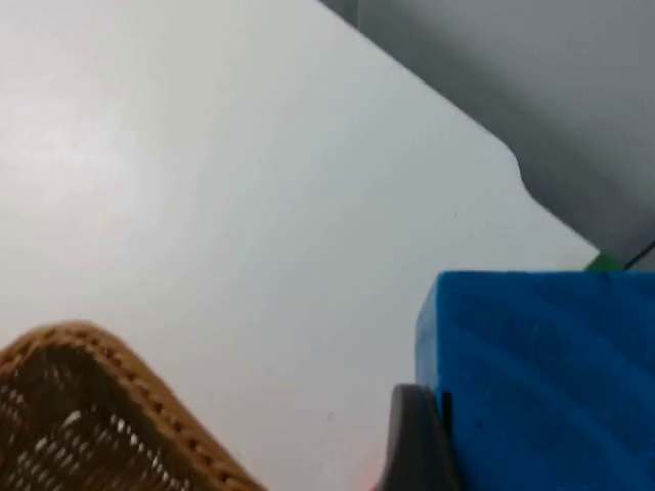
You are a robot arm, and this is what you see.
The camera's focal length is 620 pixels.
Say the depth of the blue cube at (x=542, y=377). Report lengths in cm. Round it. Somewhere near 12 centimetres.
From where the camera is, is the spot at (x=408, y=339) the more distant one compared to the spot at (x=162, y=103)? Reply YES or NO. NO
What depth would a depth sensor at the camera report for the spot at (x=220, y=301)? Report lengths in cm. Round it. Roughly 49 centimetres from the viewpoint.
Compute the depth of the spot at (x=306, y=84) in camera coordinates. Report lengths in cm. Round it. 58 centimetres from the camera.
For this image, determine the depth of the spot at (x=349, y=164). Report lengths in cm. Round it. Depth: 55 centimetres.
